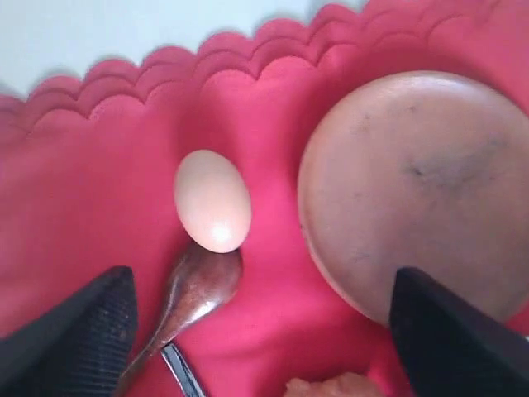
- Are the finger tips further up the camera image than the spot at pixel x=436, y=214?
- no
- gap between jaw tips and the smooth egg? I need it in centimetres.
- approximately 10.0 centimeters
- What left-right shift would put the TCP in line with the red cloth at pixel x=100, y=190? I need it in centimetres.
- left 10.0 centimeters
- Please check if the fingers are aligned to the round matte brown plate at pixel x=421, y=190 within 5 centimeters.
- no
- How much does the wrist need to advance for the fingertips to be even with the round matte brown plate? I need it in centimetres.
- approximately 12.3 centimeters
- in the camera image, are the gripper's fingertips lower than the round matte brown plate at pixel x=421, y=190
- yes
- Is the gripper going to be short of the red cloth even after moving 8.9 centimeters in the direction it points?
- yes
